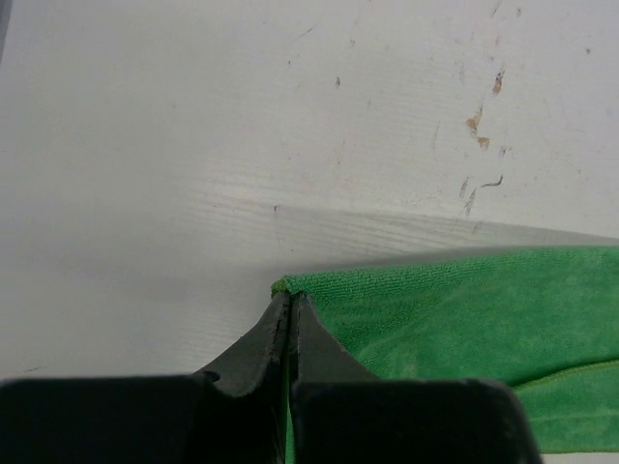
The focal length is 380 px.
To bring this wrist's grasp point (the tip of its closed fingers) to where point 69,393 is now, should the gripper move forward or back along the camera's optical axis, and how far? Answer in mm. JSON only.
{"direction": "back", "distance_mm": 116}

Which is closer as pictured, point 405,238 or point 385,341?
point 385,341

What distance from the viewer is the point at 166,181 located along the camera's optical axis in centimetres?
23.0

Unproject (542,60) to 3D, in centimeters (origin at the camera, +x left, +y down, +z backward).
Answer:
(-15.2, -11.7, -25.0)

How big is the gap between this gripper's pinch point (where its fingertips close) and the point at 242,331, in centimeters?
9.7

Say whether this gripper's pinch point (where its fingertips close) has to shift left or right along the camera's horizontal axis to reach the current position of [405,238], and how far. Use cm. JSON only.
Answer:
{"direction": "right", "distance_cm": 6.5}

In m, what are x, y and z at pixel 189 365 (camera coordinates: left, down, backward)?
(0.077, 0.079, -0.228)

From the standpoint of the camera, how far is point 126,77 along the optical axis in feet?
0.752

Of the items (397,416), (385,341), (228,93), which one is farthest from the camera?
(228,93)

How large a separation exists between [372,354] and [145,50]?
228mm

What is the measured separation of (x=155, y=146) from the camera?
230 millimetres

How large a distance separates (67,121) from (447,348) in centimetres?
26.6

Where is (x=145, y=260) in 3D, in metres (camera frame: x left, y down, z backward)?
(0.103, 0.015, -0.228)

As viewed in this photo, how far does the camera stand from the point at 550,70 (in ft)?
0.822

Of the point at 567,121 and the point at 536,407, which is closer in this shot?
the point at 536,407

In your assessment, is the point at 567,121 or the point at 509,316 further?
the point at 567,121

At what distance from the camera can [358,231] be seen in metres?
0.238

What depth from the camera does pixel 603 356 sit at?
0.234 m

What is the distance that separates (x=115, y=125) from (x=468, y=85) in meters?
0.226

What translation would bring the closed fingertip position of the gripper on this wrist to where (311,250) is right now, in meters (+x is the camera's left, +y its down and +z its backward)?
(-0.006, -0.015, -0.087)

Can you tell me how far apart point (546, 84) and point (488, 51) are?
0.045 m

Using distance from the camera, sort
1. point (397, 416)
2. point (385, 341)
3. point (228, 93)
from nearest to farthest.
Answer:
point (397, 416)
point (385, 341)
point (228, 93)

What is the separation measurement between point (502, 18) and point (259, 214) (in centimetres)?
20.7

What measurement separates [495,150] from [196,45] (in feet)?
0.665

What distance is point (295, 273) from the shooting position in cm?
23.4

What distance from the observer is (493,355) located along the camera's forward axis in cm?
22.6

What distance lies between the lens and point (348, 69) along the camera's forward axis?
0.240 m
